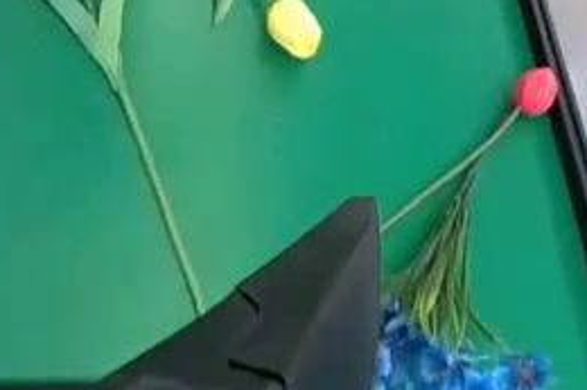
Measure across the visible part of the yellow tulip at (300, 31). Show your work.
Real size ~ 4.8 cm
Endpoints: (273, 4), (317, 49)
Apparent size = sqrt((317 - 273)**2 + (49 - 4)**2) = 63 px
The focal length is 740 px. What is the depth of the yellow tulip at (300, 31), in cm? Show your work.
Depth = focal length * real size / apparent size = 740 * 4.8 / 63 = 56.4 cm
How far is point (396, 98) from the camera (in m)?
0.604
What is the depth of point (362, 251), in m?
0.086
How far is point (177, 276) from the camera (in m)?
0.456
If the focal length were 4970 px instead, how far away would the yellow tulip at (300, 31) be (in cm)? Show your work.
Depth = focal length * real size / apparent size = 4970 * 4.8 / 63 = 378.7 cm
